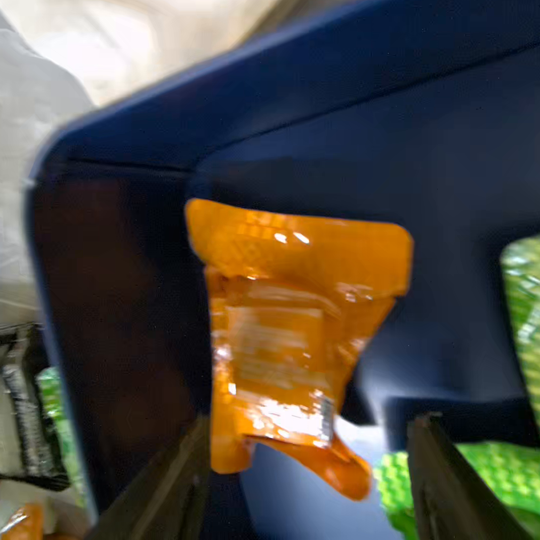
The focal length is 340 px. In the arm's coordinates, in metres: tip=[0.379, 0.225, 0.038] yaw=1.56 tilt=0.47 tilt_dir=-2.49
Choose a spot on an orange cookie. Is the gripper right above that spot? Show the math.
Orange cookie: at (280, 323)
Where the gripper would land: (307, 417)
Offset right in the image ≈ -0.009 m
Offset up in the image ≈ 0.026 m
Image right, in the arm's axes = (cos(yaw), sin(yaw)) = (cos(1.56), sin(1.56)) = (0.011, 1.000)
Image up, in the arm's axes = (-sin(yaw), cos(yaw)) = (-1.000, 0.011)
Move = offset right · image right + offset up · image up = -0.009 · (0.011, 1.000) + 0.026 · (-1.000, 0.011) = (-0.026, -0.009) m
New position = tip + move = (0.379, 0.225) + (-0.026, -0.009) = (0.353, 0.216) m
Distance to move = √((-0.026)² + (-0.009)²) = 0.028 m
Lined up (within 0.02 m)? 0.028 ≥ 0.02, so no
